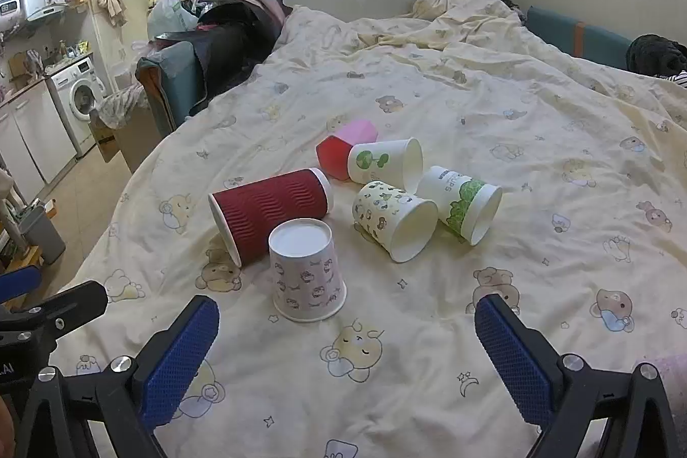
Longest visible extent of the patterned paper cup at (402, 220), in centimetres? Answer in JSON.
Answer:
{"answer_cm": 9.0}
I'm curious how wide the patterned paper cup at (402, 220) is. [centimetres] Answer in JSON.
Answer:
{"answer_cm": 5.8}
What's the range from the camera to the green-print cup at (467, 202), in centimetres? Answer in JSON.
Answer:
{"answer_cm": 30.1}
